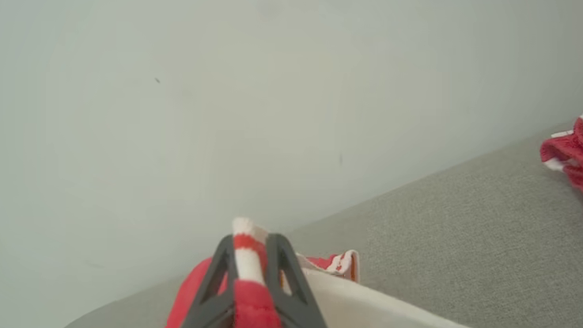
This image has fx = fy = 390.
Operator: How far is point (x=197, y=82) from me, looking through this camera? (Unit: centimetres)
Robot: The depth is 56.8 centimetres.
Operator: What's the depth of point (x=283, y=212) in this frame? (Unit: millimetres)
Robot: Roughly 647 millimetres from the viewpoint.
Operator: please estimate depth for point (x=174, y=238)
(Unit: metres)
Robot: About 0.703 metres.
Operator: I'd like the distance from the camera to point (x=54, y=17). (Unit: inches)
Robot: It's about 21.8 inches away.
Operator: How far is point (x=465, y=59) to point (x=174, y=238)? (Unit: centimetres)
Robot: It's about 54.6 centimetres.
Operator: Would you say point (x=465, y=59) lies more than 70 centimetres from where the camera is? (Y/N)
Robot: N
